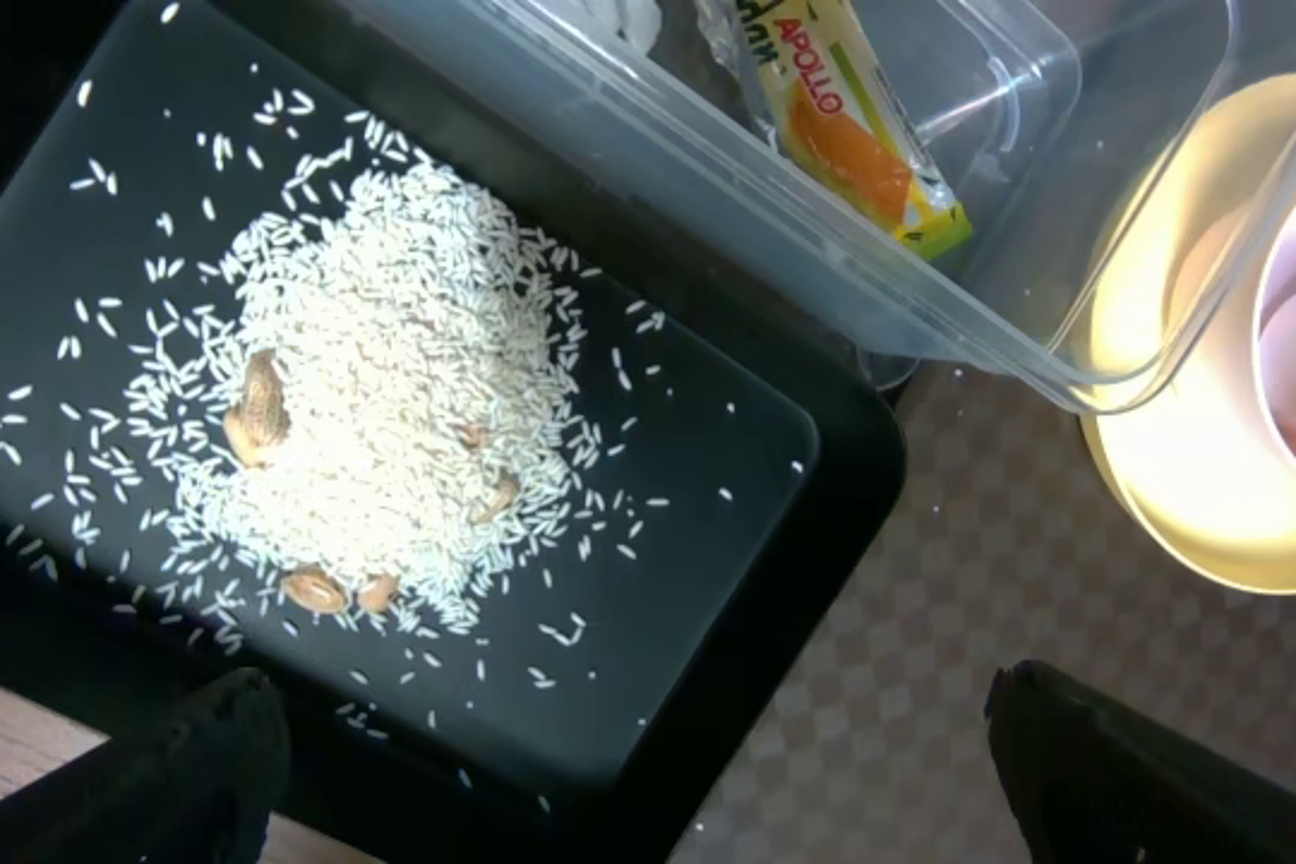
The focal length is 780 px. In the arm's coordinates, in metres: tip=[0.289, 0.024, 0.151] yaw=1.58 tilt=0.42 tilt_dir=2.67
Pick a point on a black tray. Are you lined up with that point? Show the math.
Black tray: at (687, 649)
Where the gripper would land: (527, 496)
Gap right in the image ≈ 0.055 m
Gap up in the image ≈ -0.055 m
Image right, in the arm's axes = (cos(yaw), sin(yaw)) = (cos(1.58), sin(1.58)) = (-0.009, 1.000)
Image up, in the arm's axes = (-sin(yaw), cos(yaw)) = (-1.000, -0.009)
Move = gap right * image right + gap up * image up = 0.055 * (-0.009, 1.000) + (-0.055) * (-1.000, -0.009) = (0.055, 0.055) m
Goal = tip + move = (0.289, 0.024) + (0.055, 0.055) = (0.344, 0.079) m
Length of the move = sqrt(0.055^2 + 0.055^2) = 0.078 m
Lined up (within 0.02 m)? 0.078 >= 0.02, so no
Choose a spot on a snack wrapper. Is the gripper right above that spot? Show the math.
Snack wrapper: at (822, 87)
Where the gripper would land: (527, 496)
Gap right in the image ≈ 0.088 m
Gap up in the image ≈ 0.128 m
Image right, in the arm's axes = (cos(yaw), sin(yaw)) = (cos(1.58), sin(1.58)) = (-0.009, 1.000)
Image up, in the arm's axes = (-sin(yaw), cos(yaw)) = (-1.000, -0.009)
Move = gap right * image right + gap up * image up = 0.088 * (-0.009, 1.000) + 0.128 * (-1.000, -0.009) = (-0.129, 0.087) m
Goal = tip + move = (0.289, 0.024) + (-0.129, 0.087) = (0.160, 0.111) m
Length of the move = sqrt((-0.129)^2 + 0.087^2) = 0.156 m
Lined up (within 0.02 m)? 0.156 >= 0.02, so no
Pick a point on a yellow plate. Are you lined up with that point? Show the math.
Yellow plate: at (1237, 514)
Where the gripper would land: (527, 496)
Gap right in the image ≈ 0.271 m
Gap up in the image ≈ -0.011 m
Image right, in the arm's axes = (cos(yaw), sin(yaw)) = (cos(1.58), sin(1.58)) = (-0.009, 1.000)
Image up, in the arm's axes = (-sin(yaw), cos(yaw)) = (-1.000, -0.009)
Move = gap right * image right + gap up * image up = 0.271 * (-0.009, 1.000) + (-0.011) * (-1.000, -0.009) = (0.009, 0.271) m
Goal = tip + move = (0.289, 0.024) + (0.009, 0.271) = (0.298, 0.295) m
Length of the move = sqrt(0.009^2 + 0.271^2) = 0.271 m
Lined up (within 0.02 m)? 0.271 >= 0.02, so no
